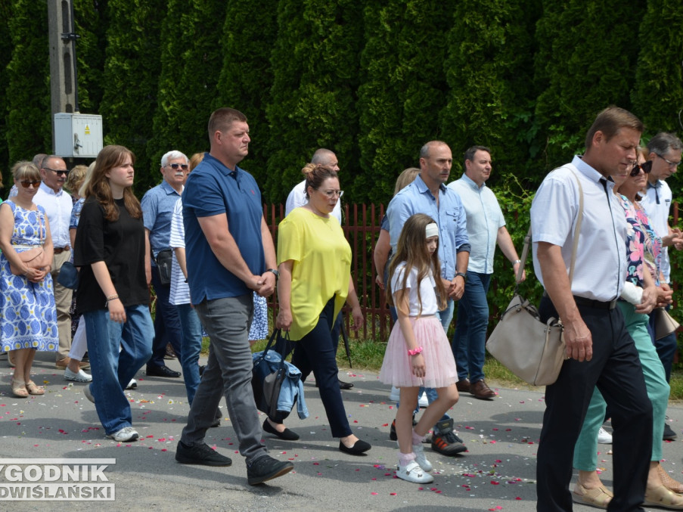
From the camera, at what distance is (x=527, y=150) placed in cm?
1080

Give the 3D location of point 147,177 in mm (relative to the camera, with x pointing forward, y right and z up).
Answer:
(15059, -3164, 1280)

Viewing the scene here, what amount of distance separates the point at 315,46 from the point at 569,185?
8.32 metres

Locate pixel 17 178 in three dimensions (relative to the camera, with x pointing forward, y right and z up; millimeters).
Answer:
(8143, -2848, 679)

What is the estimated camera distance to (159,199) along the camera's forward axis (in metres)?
8.19

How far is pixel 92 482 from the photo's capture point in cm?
535

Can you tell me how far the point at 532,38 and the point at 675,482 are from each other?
22.4 ft

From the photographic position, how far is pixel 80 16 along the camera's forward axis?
15587mm

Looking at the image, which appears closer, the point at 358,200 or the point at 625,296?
the point at 625,296

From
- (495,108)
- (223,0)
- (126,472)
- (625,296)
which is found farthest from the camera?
(223,0)

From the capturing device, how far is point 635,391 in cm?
432

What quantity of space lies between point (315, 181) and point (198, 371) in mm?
1722

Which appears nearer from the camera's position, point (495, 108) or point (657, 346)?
point (657, 346)

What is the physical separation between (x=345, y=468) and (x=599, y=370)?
201 centimetres

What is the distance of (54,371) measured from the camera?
371 inches

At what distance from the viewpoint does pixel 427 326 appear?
5.60 metres

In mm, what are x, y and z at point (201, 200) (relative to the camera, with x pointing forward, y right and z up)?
(5319, -805, 318)

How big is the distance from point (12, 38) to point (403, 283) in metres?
13.0

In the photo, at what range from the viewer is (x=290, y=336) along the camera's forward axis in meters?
6.20

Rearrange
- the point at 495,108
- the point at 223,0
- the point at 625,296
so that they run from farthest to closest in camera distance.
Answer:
the point at 223,0 > the point at 495,108 > the point at 625,296

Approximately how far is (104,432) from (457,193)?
324 cm

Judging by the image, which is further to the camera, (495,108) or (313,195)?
(495,108)

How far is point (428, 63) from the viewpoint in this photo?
11262 mm
